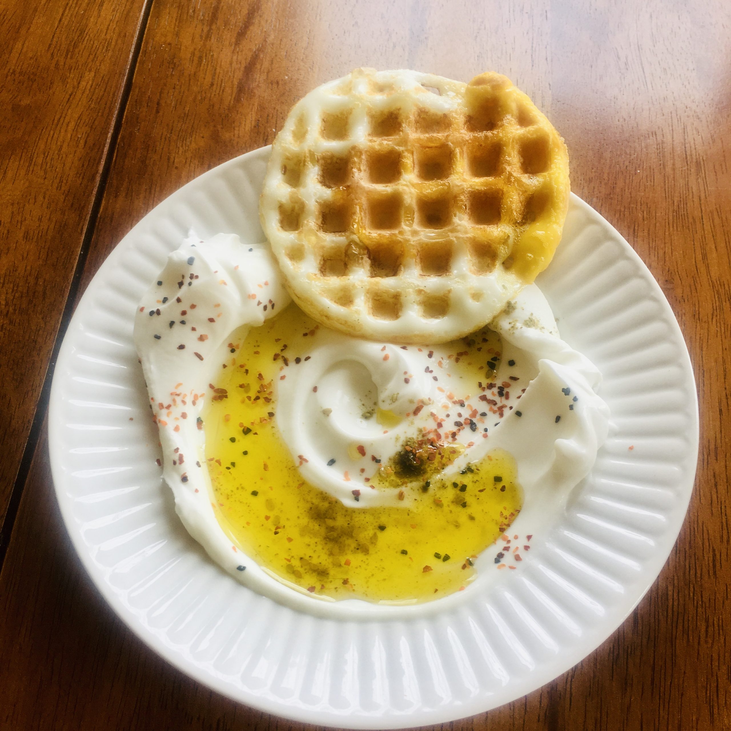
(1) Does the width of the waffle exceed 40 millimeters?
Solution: Yes
